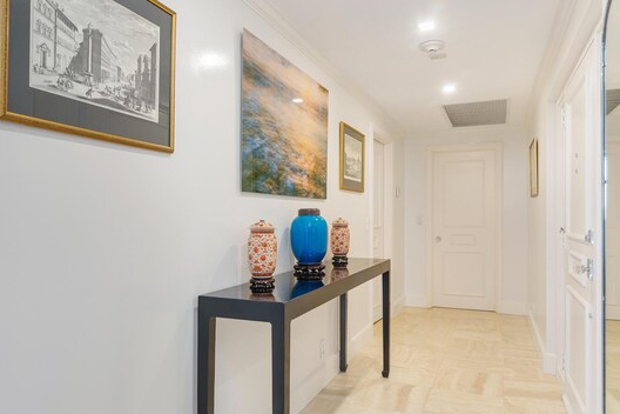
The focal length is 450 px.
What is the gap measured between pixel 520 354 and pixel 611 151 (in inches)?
106

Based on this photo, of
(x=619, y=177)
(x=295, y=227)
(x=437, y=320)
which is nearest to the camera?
(x=619, y=177)

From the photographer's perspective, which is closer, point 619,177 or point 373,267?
point 619,177

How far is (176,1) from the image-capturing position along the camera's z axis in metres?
1.70

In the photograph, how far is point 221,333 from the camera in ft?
6.37

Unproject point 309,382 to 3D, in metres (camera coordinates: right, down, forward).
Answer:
(0.00, 1.10, 2.79)

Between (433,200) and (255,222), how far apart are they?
396cm

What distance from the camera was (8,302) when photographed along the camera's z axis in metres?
1.10

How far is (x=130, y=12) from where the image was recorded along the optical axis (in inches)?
57.5

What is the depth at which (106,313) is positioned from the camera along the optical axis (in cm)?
137

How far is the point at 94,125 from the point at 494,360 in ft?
11.1

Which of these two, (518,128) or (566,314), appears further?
(518,128)

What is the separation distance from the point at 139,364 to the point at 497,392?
236 cm

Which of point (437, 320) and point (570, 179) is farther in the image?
point (437, 320)

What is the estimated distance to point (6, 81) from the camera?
1.08 metres

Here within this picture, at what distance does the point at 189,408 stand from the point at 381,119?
134 inches

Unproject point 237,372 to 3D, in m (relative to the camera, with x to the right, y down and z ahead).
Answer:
(-0.33, 0.76, 2.06)

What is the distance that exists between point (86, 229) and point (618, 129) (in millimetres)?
1634

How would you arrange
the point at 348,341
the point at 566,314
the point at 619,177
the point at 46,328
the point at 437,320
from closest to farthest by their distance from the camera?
1. the point at 46,328
2. the point at 619,177
3. the point at 566,314
4. the point at 348,341
5. the point at 437,320

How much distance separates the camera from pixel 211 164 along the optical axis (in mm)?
1874

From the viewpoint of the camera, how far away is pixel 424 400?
2.75 metres

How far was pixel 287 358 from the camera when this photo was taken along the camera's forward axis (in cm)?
166

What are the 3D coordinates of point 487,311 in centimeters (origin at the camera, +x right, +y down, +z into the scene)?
(215, 126, 538)
